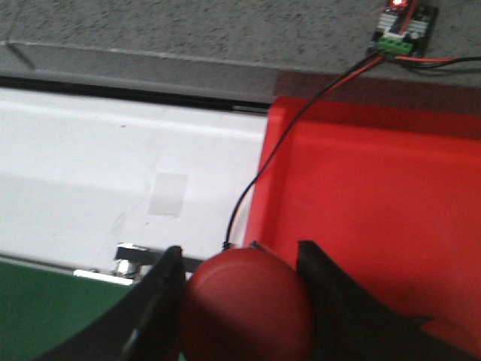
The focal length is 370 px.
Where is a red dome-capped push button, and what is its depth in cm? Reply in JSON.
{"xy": [247, 304], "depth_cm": 9.0}
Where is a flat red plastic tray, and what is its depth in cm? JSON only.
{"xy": [376, 218], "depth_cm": 30.6}
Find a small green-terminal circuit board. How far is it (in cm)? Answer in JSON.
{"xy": [402, 27], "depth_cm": 24.0}
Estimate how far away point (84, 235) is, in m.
0.336
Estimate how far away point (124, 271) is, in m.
0.277
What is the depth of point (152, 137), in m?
0.361
